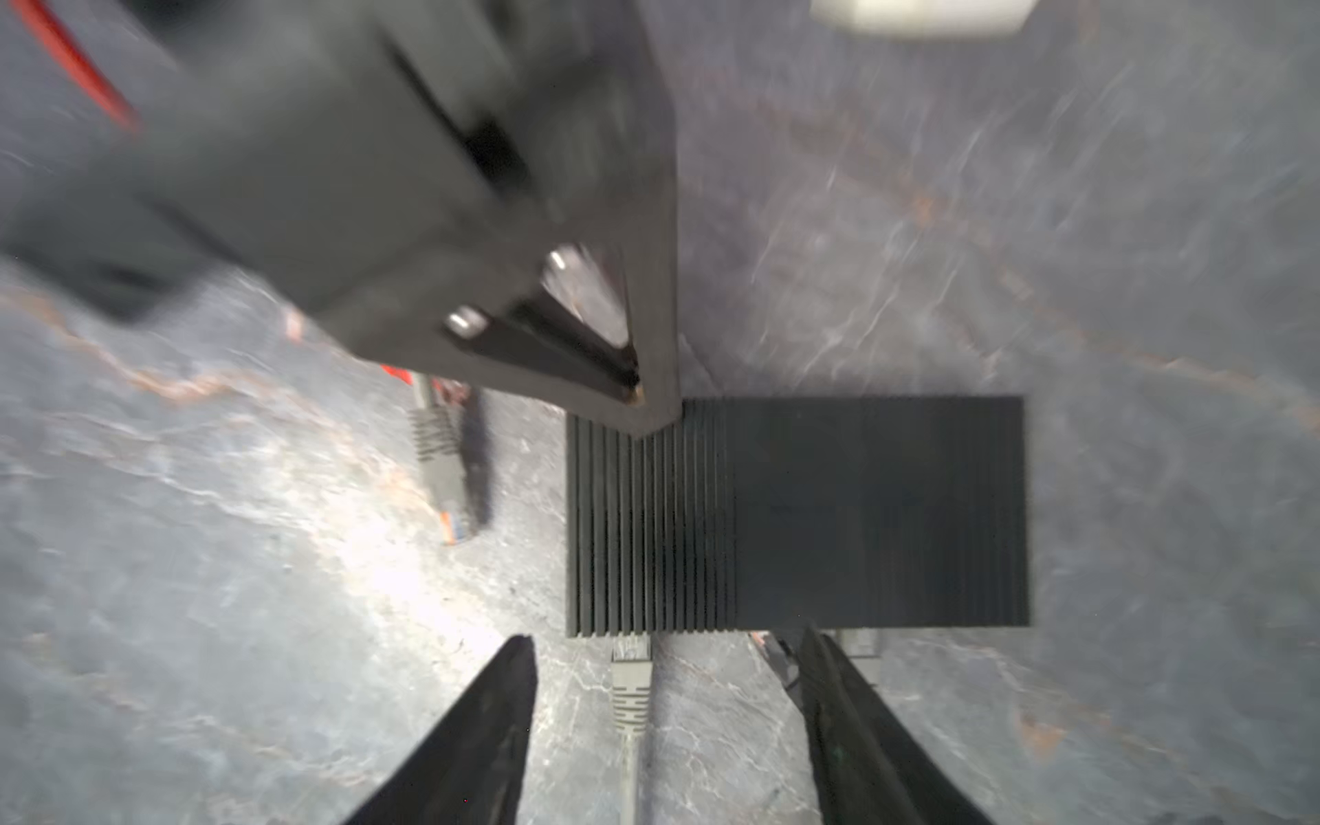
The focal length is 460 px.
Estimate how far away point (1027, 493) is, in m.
0.14
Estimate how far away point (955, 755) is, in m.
0.16
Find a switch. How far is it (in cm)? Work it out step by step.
Pixel: (801, 513)
Opposite edges: (567, 519), (1027, 508)
Size in pixels = sqrt((1027 - 567)**2 + (519 - 508)**2) = 460 px
True size ~ 13.7 cm
Distance from the camera = focal length * true size / size in pixels = 460 * 13.7 / 460 = 13.7 cm
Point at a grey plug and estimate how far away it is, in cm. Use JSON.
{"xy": [632, 671], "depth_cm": 15.9}
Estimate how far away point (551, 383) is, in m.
0.11
